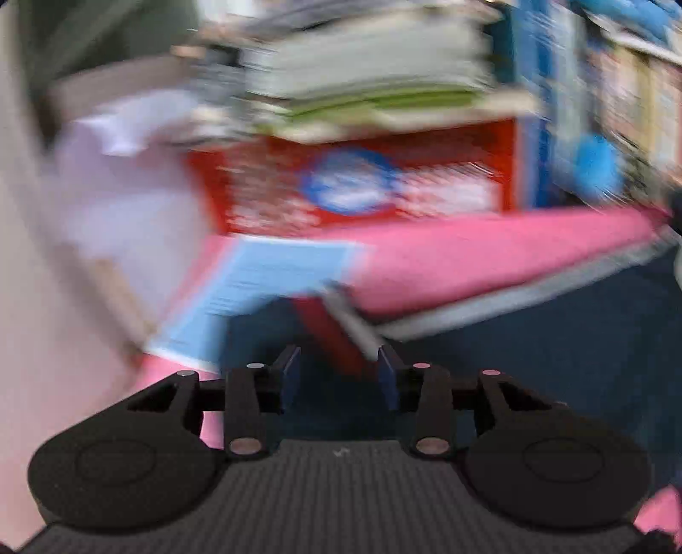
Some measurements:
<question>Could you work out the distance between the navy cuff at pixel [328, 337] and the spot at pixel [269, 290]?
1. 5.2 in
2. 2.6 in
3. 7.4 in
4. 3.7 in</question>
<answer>4</answer>
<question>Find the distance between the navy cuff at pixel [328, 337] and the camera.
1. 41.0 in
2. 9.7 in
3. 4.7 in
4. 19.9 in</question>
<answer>2</answer>
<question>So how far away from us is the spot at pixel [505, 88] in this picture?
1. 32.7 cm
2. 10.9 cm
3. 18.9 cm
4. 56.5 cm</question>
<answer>3</answer>
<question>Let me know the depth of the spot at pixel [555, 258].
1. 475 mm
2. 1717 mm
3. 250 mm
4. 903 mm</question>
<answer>3</answer>
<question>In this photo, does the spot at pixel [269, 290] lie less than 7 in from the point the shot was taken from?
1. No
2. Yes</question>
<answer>1</answer>
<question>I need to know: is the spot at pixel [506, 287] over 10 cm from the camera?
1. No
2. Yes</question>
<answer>2</answer>
